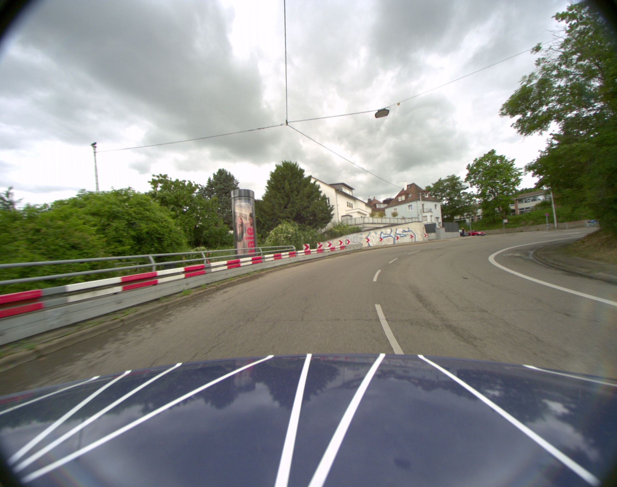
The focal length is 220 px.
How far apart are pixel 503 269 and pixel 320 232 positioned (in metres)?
18.2

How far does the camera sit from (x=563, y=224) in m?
38.5

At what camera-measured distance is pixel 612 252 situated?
10.1 meters

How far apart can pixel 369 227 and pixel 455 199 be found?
152ft

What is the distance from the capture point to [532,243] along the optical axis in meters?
21.6

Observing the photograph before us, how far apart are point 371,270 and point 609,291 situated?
26.1 ft

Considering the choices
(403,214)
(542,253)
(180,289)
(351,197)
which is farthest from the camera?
(403,214)

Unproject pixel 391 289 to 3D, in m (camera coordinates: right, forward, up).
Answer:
(2.92, 7.69, -1.53)

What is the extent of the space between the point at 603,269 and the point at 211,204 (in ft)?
132

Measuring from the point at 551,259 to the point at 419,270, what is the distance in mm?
7875

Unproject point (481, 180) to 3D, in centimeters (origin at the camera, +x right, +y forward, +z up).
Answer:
(3968, 4999, 1519)

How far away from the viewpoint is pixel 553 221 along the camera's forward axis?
131 ft

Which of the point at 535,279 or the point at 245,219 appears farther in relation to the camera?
the point at 245,219

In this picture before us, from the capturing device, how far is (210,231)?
3810 centimetres

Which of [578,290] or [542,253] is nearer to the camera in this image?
[578,290]

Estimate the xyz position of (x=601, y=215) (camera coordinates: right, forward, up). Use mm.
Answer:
(15181, 11276, 1578)

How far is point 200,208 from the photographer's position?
122 feet

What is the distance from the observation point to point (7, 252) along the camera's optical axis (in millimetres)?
5542

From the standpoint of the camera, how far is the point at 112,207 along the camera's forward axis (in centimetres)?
1099

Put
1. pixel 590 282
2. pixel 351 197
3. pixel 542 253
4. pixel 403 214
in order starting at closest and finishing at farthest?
pixel 590 282
pixel 542 253
pixel 351 197
pixel 403 214

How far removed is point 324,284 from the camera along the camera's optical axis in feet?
28.4

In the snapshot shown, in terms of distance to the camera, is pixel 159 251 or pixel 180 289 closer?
pixel 180 289

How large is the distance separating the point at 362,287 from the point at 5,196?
15846 mm
